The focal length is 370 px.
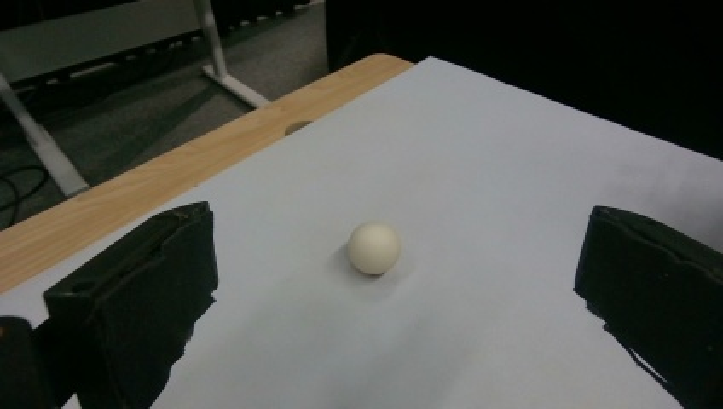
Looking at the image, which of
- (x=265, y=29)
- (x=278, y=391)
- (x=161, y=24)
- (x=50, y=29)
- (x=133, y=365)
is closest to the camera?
(x=133, y=365)

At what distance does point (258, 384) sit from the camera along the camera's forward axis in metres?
0.226

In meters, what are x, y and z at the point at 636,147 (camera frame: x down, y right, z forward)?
(-0.064, 0.313, 0.414)

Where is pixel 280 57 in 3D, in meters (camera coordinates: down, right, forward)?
(-0.768, -0.414, 1.922)

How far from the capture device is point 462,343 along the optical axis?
0.249 metres

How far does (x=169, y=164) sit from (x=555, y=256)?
392 millimetres

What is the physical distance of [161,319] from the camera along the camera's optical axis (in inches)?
2.76

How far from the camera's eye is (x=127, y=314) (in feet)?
0.201

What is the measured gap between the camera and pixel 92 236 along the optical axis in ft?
1.090

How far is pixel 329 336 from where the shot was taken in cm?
25.0

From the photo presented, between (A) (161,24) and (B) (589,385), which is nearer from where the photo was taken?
(B) (589,385)

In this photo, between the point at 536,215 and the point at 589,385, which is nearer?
the point at 589,385

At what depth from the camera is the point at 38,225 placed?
33.8 centimetres

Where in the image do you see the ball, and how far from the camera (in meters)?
[374,247], 0.262 meters

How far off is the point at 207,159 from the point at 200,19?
1.424m

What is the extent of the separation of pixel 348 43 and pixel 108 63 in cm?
124.2

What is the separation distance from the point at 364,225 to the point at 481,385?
0.428ft

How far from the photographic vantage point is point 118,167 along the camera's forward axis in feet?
4.281
